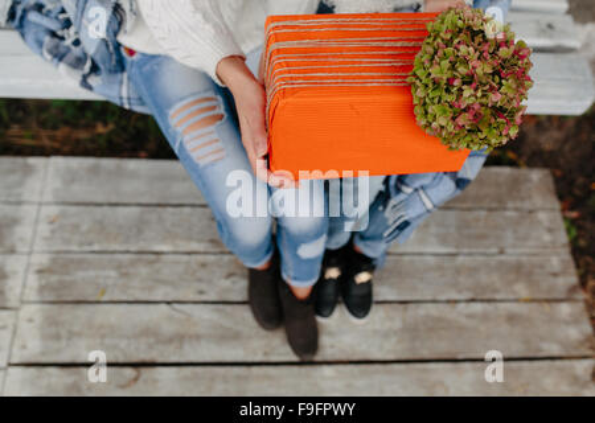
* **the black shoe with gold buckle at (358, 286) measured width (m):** 0.08
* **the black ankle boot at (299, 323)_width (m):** 0.08
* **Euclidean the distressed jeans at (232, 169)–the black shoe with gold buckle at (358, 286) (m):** 0.54
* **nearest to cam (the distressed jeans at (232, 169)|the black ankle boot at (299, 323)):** distressed jeans
